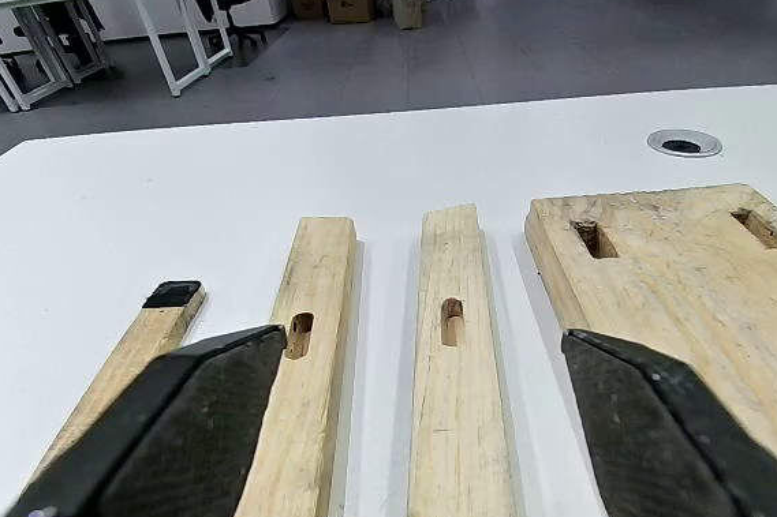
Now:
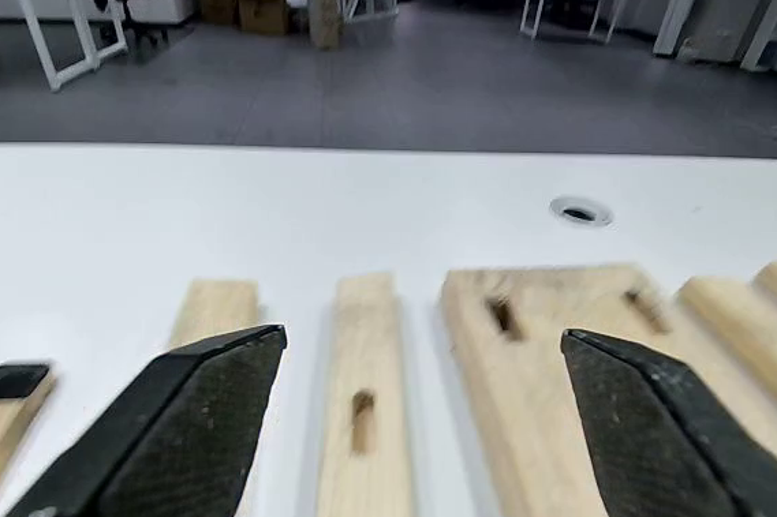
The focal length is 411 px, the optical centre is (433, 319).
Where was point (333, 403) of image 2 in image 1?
[424, 309]
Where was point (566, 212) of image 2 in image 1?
[665, 145]
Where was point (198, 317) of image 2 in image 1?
[307, 246]
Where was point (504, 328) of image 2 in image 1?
[593, 246]
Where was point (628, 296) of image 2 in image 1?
[737, 216]
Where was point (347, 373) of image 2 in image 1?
[436, 286]
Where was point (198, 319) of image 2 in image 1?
[307, 248]
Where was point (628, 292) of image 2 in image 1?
[737, 212]
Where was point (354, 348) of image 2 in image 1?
[443, 266]
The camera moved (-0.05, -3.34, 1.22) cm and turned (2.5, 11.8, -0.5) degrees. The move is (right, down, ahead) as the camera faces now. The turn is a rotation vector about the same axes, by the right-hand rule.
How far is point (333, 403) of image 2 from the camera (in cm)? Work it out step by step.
Same point in image 1: (424, 309)
Lens distortion: small
With the camera's turn undone = (424, 309) rotated by (-2.5, -11.8, 0.5) degrees = (338, 327)
Shift in y = 327 - 403 = -76 px
Pixels from centre = 327 - 319 = 8 px
Depth = (focal length * move down - pixels from centre * move ahead) / shift = (411 * (-3.34) - 8 * 1.22) / (-76) = (-1372.74 - 9.76) / (-76) = -1382.5 / (-76) = 18.2 cm
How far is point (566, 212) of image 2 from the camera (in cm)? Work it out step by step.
Same point in image 1: (665, 145)
Lens distortion: small
With the camera's turn undone = (665, 145) rotated by (-2.5, -11.8, 0.5) degrees = (562, 181)
Shift in y = 181 - 212 = -31 px
Pixels from centre = 181 - 319 = -138 px
Depth = (focal length * move down - pixels from centre * move ahead) / shift = (411 * (-3.34) - (-138) * 1.22) / (-31) = (-1372.74 - (-168.36)) / (-31) = -1204.38 / (-31) = 38.9 cm
